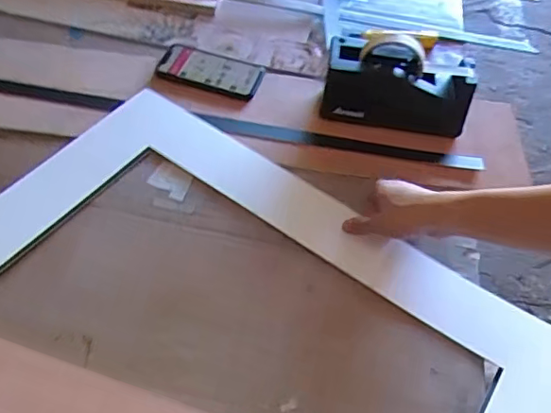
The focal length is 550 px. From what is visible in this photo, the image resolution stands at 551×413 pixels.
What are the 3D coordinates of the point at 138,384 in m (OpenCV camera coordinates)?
(-0.134, 0.173, 0.540)

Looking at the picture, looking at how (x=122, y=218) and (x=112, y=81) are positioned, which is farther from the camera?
(x=112, y=81)

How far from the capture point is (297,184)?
706 mm

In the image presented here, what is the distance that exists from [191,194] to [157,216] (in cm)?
5.0

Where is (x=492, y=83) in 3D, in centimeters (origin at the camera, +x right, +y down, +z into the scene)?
(83.5, -47.2, 211.7)

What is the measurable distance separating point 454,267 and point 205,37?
0.53 m

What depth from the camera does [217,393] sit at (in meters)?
0.54

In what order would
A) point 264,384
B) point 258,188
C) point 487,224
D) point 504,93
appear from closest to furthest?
point 487,224 → point 264,384 → point 258,188 → point 504,93

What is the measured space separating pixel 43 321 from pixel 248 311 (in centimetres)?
21.4

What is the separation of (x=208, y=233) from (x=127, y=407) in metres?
0.22

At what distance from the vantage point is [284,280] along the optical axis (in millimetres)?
632

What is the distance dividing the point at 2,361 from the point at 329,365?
12.67 inches

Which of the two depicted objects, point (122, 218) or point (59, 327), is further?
point (122, 218)

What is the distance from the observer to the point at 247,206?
2.273ft

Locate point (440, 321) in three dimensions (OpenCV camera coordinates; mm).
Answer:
(182, 127, 608)

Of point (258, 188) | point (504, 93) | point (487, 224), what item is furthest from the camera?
point (504, 93)

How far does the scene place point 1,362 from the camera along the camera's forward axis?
53.2 centimetres

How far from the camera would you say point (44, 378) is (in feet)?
1.71

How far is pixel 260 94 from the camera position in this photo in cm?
80.6

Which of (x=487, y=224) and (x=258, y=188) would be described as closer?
(x=487, y=224)

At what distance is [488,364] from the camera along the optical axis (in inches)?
22.89

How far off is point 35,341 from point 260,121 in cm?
39.6

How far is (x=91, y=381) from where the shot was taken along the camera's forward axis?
0.53m
